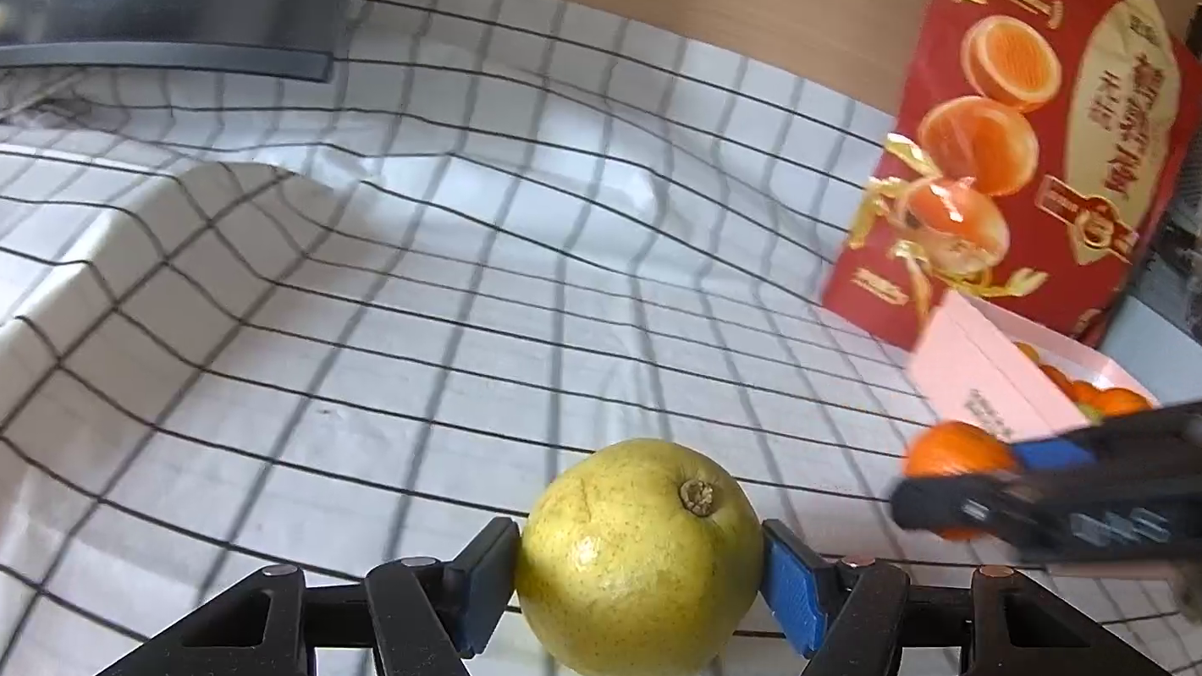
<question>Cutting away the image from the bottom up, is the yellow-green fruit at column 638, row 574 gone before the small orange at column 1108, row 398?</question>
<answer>yes</answer>
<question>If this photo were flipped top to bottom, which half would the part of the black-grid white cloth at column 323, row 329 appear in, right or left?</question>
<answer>left</answer>
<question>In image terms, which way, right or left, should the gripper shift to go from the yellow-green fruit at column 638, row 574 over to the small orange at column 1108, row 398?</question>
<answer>right</answer>
